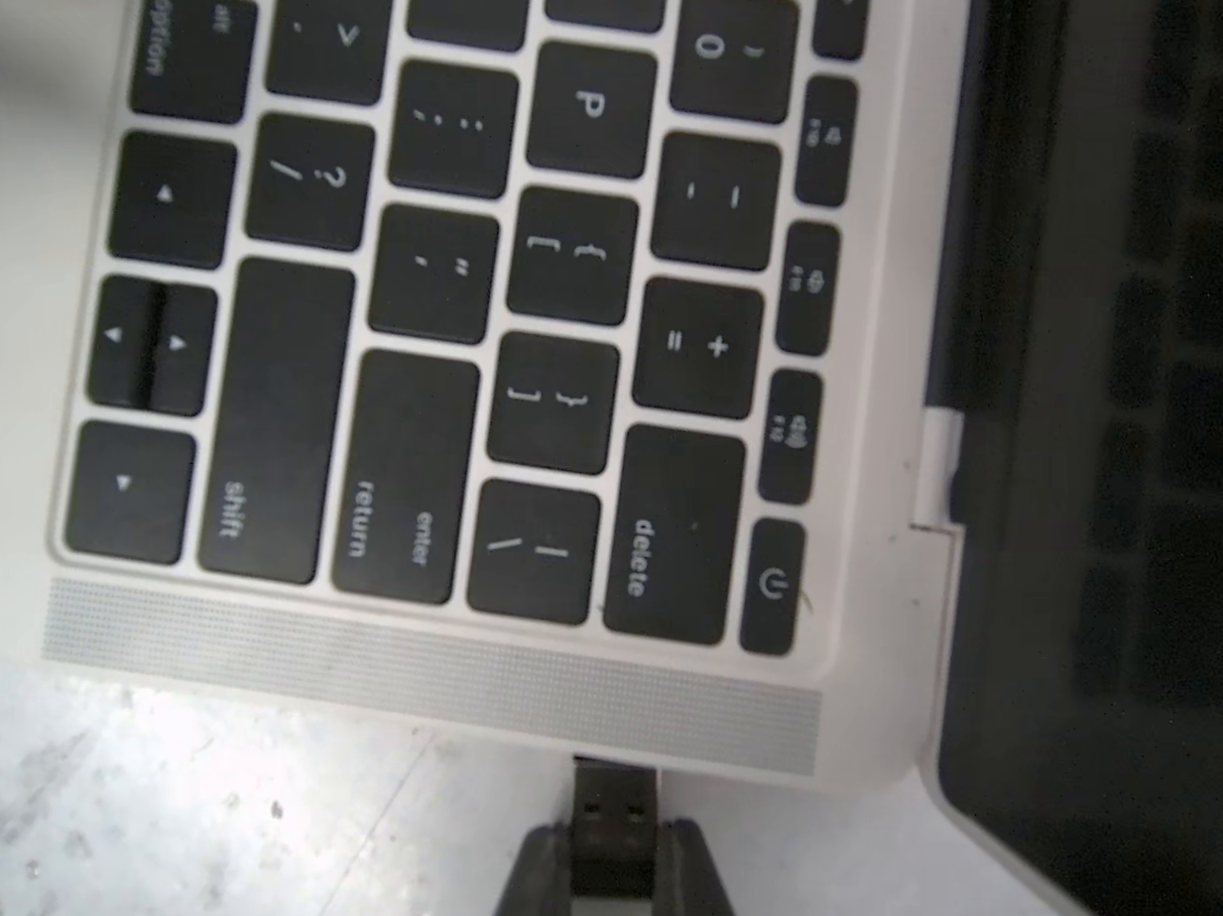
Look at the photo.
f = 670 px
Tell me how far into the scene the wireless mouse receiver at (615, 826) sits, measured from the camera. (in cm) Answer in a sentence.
The estimated depth of the wireless mouse receiver at (615, 826) from the camera is 9.1 centimeters.
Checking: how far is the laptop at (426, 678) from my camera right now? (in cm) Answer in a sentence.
The camera sees the laptop at (426, 678) at a depth of 9.0 centimeters.
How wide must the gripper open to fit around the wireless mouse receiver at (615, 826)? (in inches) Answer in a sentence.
The wireless mouse receiver at (615, 826) is approximately 0.5 inches in width.
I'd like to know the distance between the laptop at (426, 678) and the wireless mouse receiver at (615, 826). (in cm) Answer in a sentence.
The 3D distance between the laptop at (426, 678) and the wireless mouse receiver at (615, 826) comes to 3.2 centimeters.
